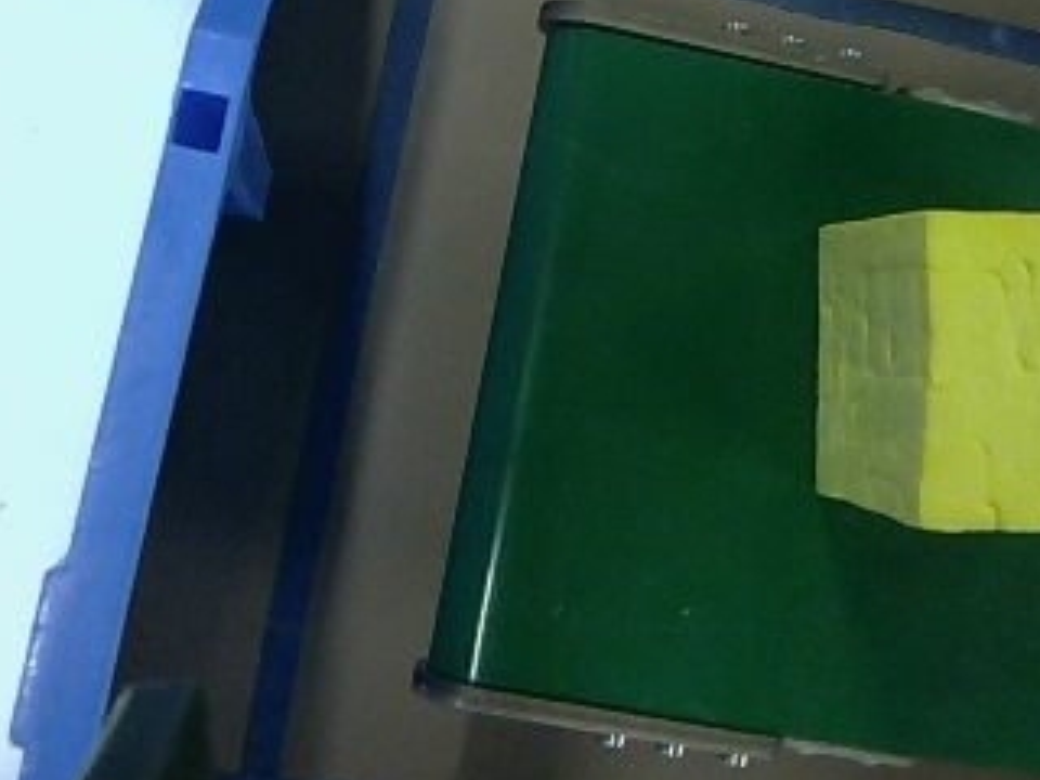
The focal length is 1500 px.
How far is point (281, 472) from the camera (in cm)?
40.2
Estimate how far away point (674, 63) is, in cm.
35.9
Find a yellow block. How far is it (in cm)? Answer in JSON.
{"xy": [1012, 375], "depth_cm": 30.2}
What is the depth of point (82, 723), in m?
0.264
